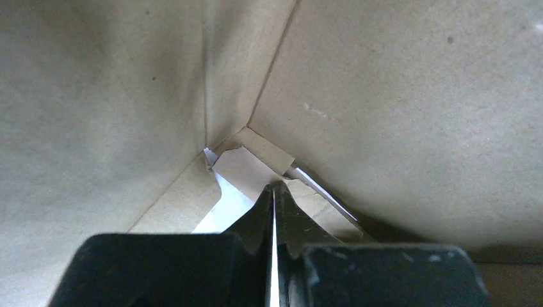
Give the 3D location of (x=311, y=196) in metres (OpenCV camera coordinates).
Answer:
(0.022, 0.027, 0.174)

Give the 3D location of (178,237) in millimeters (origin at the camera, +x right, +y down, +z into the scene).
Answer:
(-12, 10, 33)

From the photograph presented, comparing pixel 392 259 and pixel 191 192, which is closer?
pixel 392 259

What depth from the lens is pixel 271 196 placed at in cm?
12.6

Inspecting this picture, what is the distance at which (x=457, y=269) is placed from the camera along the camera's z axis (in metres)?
0.03

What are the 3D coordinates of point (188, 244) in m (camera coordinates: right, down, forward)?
(-0.011, 0.011, 0.034)

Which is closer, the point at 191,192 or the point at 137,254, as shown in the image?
the point at 137,254

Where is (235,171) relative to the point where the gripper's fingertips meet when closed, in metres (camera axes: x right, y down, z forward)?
(-0.024, -0.009, 0.015)

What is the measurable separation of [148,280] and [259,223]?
0.202 feet

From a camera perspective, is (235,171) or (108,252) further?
(235,171)

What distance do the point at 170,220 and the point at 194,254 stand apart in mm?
135

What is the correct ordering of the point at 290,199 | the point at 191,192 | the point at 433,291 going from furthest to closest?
the point at 191,192 → the point at 290,199 → the point at 433,291

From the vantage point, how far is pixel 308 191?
0.571 feet

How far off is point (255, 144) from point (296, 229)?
97 mm

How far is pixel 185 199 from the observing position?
0.524 ft

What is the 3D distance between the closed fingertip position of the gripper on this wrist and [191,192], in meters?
0.05

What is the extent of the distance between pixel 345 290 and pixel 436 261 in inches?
0.46

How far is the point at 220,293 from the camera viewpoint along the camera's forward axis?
1.19 inches

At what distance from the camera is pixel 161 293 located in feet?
0.10

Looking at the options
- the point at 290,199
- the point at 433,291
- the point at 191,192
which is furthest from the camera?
the point at 191,192

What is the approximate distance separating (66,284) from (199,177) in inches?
5.32

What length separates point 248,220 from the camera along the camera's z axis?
3.70 inches

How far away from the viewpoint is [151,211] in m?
0.15

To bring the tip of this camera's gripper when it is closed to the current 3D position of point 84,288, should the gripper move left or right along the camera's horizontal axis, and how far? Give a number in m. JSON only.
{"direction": "left", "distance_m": 0.021}

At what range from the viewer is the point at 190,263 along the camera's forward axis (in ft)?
0.10

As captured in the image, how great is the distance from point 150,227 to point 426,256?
0.491ft
